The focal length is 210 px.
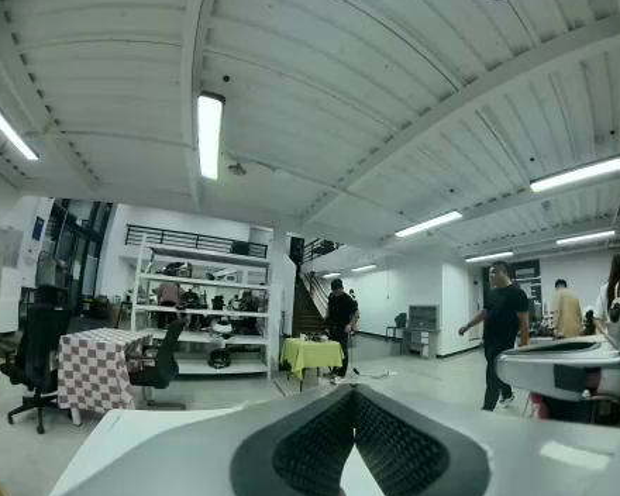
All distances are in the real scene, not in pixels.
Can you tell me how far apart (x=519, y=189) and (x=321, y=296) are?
6237 mm

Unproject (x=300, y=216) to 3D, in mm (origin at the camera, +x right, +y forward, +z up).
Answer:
(-190, 4371, 640)

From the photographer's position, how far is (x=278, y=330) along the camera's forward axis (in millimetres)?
3587

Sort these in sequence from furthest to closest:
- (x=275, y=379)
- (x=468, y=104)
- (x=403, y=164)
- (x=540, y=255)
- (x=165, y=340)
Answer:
(x=540, y=255) → (x=275, y=379) → (x=403, y=164) → (x=165, y=340) → (x=468, y=104)

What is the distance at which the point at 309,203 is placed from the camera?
383.4 cm

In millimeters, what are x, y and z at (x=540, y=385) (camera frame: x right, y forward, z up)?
(164, 77, -96)

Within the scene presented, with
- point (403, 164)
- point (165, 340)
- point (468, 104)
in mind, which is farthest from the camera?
point (403, 164)

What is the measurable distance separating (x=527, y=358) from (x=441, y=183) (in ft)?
10.77

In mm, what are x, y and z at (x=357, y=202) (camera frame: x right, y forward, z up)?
(782, 3575, 797)

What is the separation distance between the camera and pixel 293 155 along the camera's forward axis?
2657 mm

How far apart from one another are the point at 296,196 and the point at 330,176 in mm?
835

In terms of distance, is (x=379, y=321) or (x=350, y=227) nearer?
(x=350, y=227)

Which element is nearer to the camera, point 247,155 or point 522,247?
point 247,155

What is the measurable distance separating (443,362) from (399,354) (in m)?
1.22

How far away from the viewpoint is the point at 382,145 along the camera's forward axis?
2.26 metres

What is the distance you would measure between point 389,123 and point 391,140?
0.22 m

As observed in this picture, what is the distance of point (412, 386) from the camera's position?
255.8cm

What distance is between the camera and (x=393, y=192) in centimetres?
312.5

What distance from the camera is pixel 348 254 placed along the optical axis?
627.9cm

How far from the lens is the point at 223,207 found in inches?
157.62

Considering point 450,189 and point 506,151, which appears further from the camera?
point 450,189

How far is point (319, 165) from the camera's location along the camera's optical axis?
279.9cm

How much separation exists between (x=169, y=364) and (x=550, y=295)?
25.479 ft
